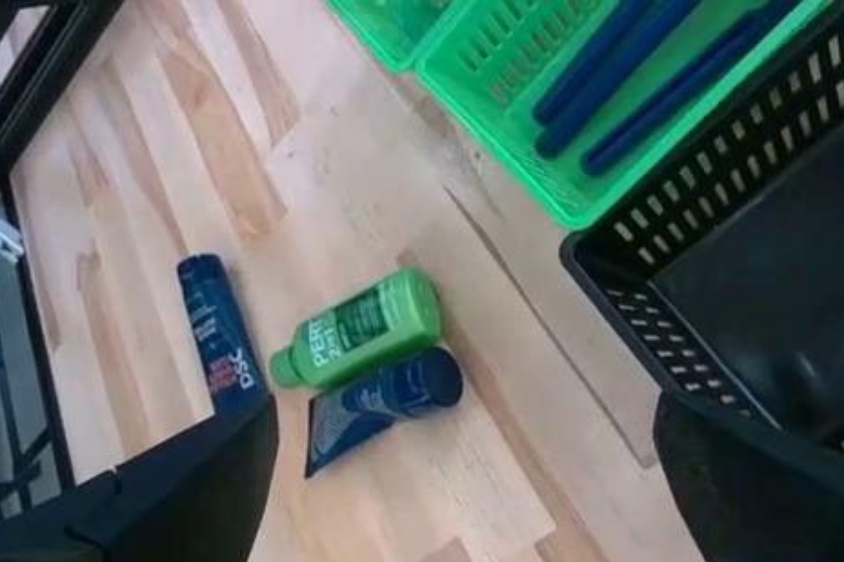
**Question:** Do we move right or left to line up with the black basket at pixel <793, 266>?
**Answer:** Right.

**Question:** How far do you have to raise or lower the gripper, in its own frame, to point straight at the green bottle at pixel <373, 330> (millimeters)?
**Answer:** You'd move 47 mm down.

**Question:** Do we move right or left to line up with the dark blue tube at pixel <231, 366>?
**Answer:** Left.

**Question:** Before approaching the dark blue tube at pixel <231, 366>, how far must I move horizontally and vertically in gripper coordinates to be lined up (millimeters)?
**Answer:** It's 126 mm left and 93 mm down.

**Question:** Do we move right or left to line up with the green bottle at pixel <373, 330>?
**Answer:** Left.

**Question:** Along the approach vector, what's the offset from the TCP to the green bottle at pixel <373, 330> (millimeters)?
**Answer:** 169 mm from the fingertips.

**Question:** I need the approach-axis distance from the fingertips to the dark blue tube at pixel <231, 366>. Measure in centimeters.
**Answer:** Around 22.9 cm forward.

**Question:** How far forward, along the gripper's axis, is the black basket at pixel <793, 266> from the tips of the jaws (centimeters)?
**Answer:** 11.2 cm from the fingertips.

